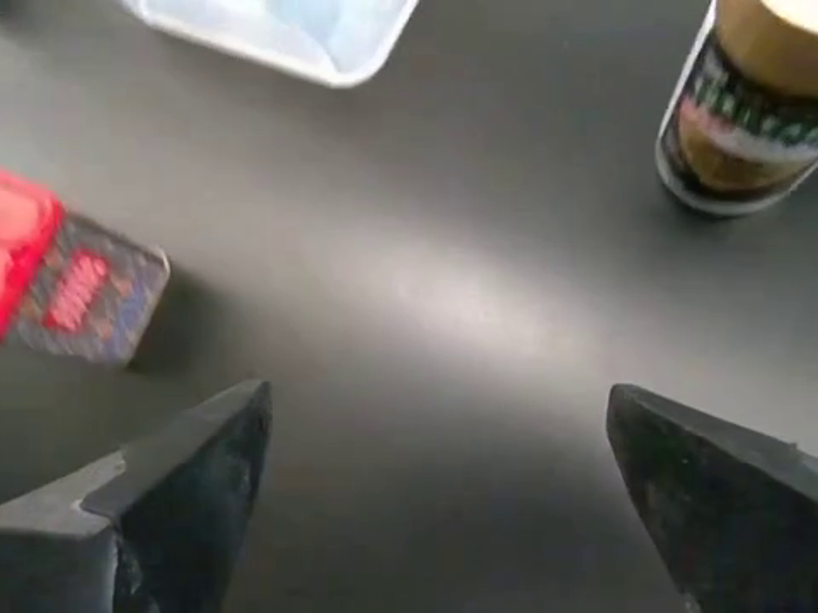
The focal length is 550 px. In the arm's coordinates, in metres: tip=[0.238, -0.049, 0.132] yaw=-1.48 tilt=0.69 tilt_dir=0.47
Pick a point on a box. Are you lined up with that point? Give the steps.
Box: at (33, 271)
Where the gripper would land if lowered vertically: (500, 435)
Gap right in the picture: about -0.174 m
Gap up in the picture: about 0.062 m
Picture right, in the arm's axes = (cos(yaw), sin(yaw)) = (cos(-1.48), sin(-1.48)) = (0.091, -0.996)
Picture up, in the arm's axes = (-sin(yaw), cos(yaw)) = (0.996, 0.091)
Move = gap right * picture right + gap up * picture up = -0.174 * (0.091, -0.996) + 0.062 * (0.996, 0.091) = (0.046, 0.179) m
New position = tip + move = (0.238, -0.049) + (0.046, 0.179) = (0.284, 0.130) m
Length of the move = sqrt(0.046^2 + 0.179^2) = 0.185 m
Lined up (within 0.02 m)? 0.185 >= 0.02, so no
